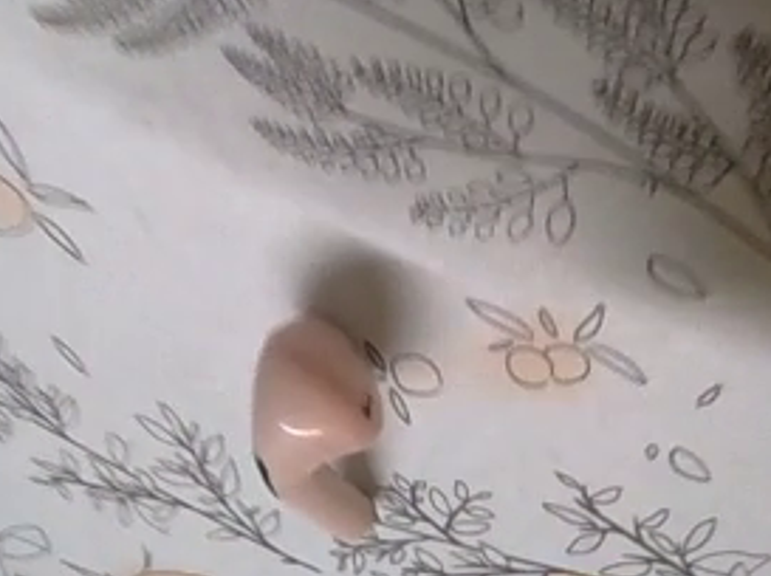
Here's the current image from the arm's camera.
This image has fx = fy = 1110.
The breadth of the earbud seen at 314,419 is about 1.3 cm.
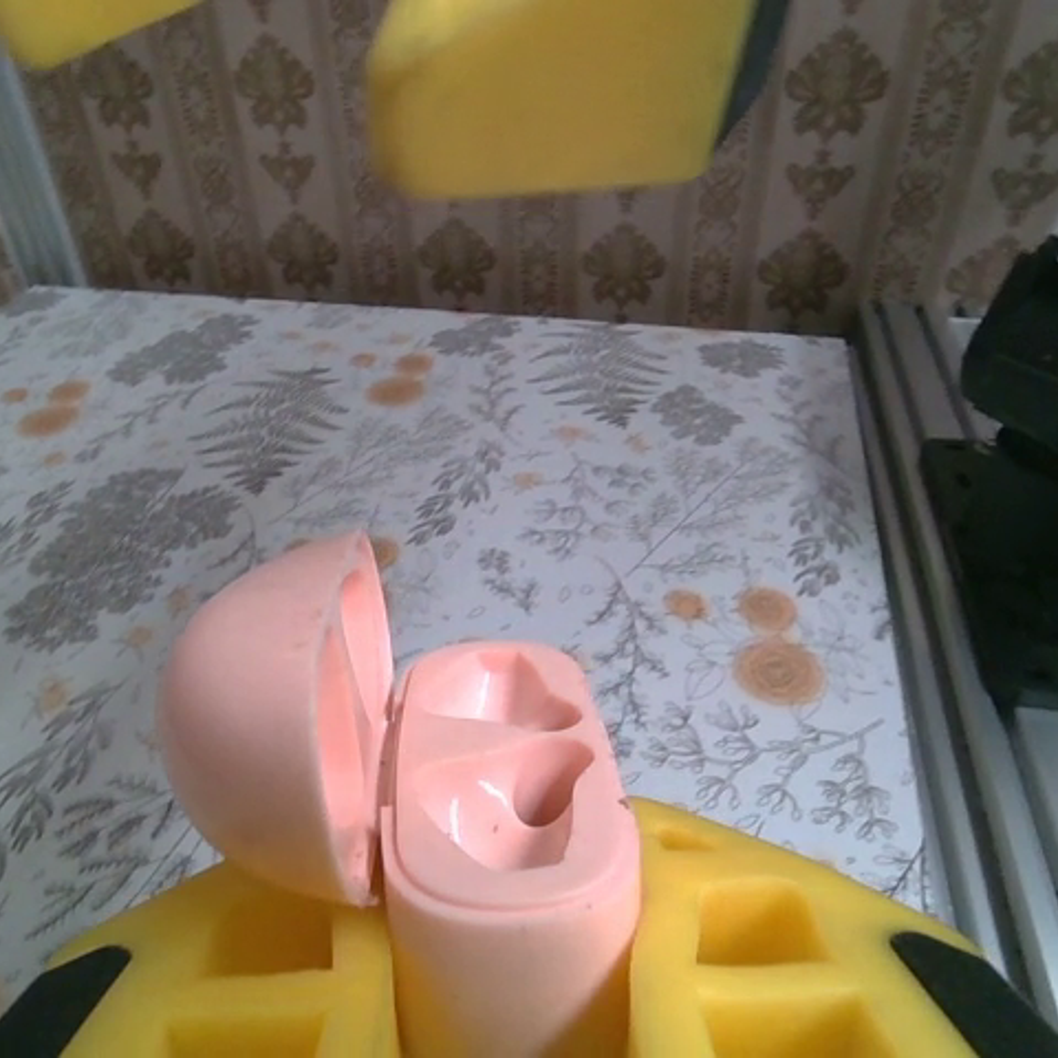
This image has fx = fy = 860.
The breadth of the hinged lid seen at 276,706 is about 2.0 cm.
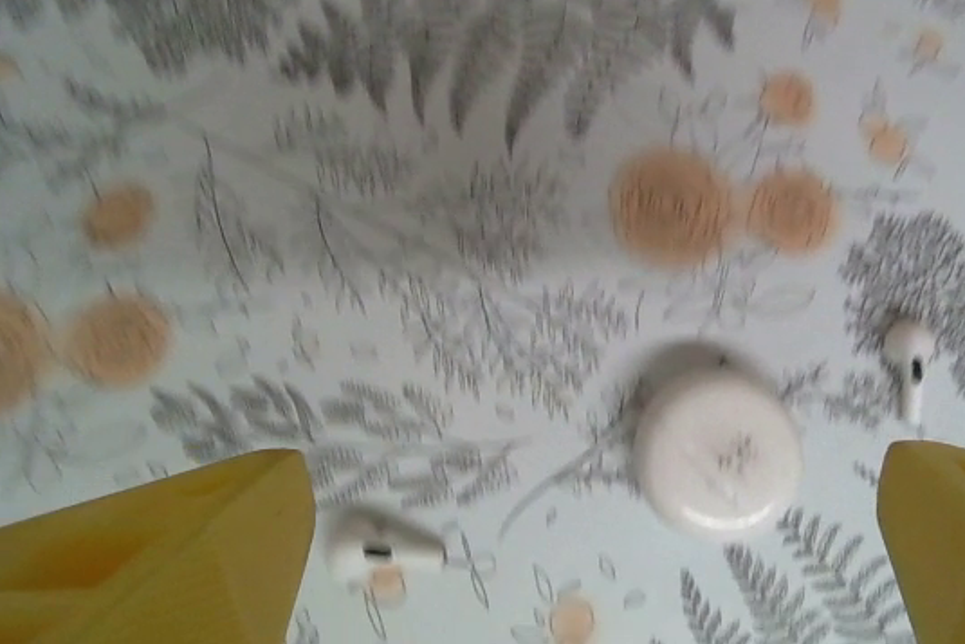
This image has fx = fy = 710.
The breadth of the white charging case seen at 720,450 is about 4.8 cm.
